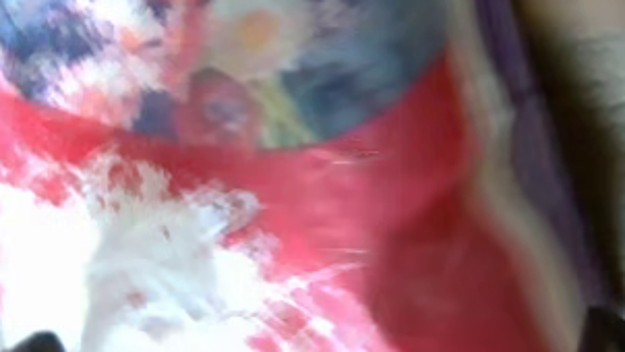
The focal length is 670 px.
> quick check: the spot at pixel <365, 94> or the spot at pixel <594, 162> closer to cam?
the spot at pixel <365, 94>
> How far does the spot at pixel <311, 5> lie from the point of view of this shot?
0.099 m
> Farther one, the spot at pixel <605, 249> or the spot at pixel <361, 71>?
the spot at pixel <605, 249>
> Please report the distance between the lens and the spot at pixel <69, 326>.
0.131 m
